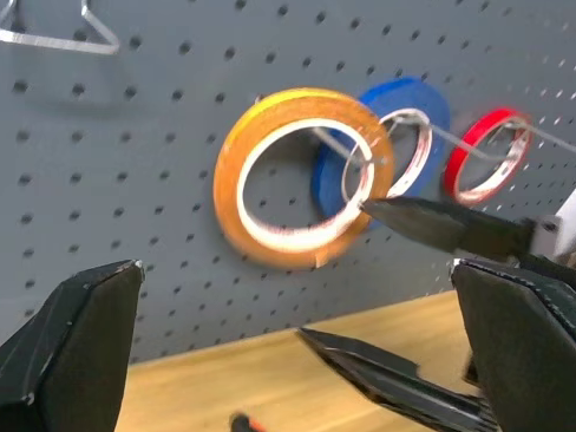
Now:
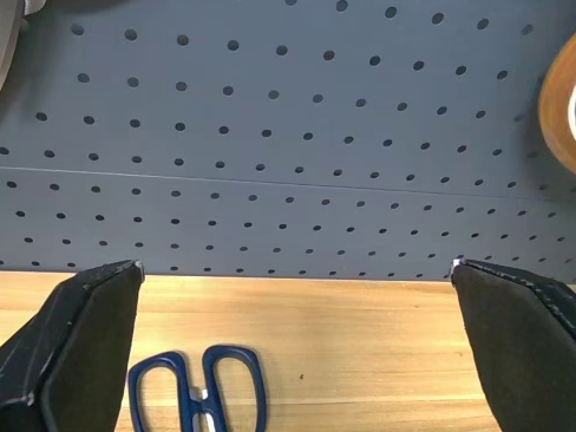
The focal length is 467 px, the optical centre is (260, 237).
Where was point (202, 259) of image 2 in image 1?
out of view
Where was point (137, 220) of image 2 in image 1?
out of view
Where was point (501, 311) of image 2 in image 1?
on the gripper
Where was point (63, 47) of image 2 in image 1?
out of view
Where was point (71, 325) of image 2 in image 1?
on the gripper
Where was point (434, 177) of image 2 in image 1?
hidden
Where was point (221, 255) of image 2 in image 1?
out of view
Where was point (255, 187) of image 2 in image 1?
out of view
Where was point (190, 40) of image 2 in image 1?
out of view
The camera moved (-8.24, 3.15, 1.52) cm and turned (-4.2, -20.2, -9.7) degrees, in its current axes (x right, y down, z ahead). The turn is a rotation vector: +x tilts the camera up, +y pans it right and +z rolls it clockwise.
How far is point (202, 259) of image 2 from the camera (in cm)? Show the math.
Same point in image 1: out of view, so can't triangulate
Depth ≈ 33.9 cm
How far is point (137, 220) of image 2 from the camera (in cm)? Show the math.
Same point in image 1: out of view, so can't triangulate
Depth ≈ 30.6 cm
